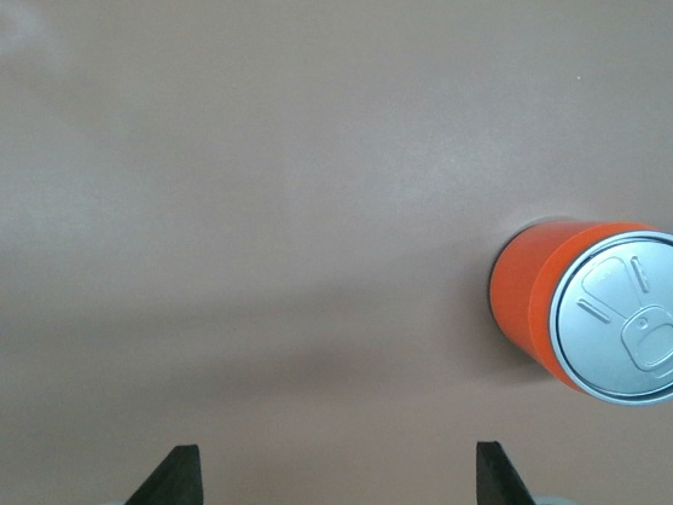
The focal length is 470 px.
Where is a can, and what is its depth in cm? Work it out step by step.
Pixel: (615, 305)
Edge pixels: (576, 389), (641, 224)
Size in pixels = √((641 − 576)² + (389 − 224)²) = 177 px
Real size ≈ 16.5 cm
Depth = focal length × real size ÷ size in pixels = 470 × 16.5 ÷ 177 = 43.8 cm
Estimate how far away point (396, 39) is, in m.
0.590
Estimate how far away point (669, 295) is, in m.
0.426
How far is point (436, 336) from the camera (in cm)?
64.2
